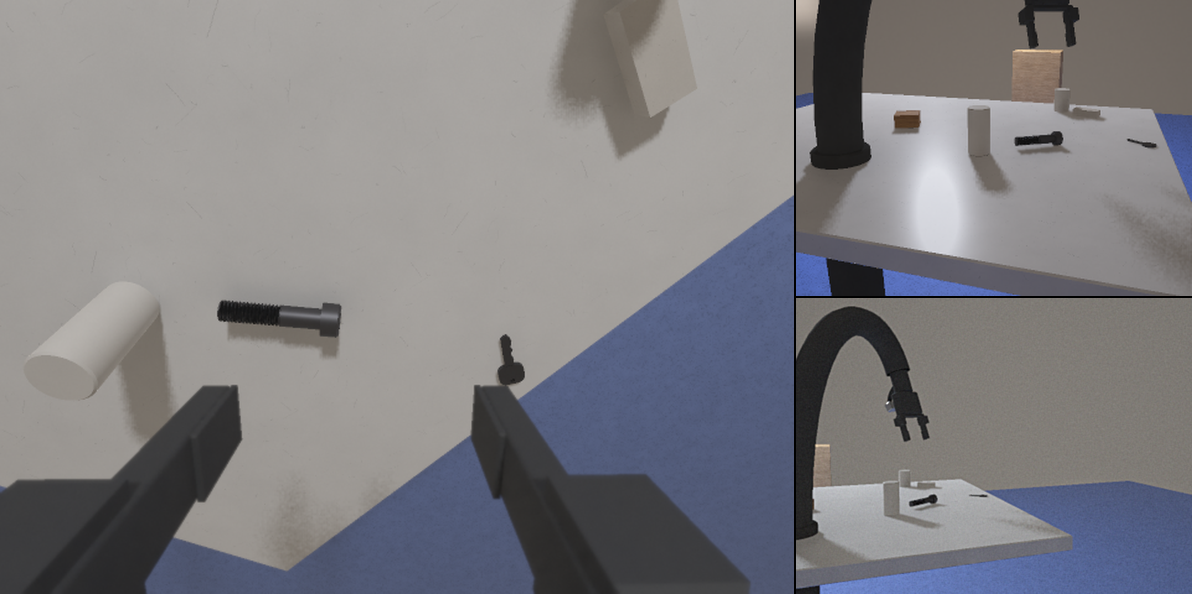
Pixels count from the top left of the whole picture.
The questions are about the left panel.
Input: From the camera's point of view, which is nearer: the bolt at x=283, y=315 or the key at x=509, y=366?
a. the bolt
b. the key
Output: a. the bolt
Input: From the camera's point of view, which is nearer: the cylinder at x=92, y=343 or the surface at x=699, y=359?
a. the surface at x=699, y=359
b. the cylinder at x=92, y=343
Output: b. the cylinder at x=92, y=343
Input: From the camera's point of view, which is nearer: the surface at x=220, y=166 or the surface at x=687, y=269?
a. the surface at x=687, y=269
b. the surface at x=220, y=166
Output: b. the surface at x=220, y=166
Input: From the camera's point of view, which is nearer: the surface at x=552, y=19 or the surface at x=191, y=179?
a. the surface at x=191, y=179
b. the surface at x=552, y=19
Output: b. the surface at x=552, y=19
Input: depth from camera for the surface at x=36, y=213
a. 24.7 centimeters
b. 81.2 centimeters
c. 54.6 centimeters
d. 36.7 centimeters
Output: a. 24.7 centimeters
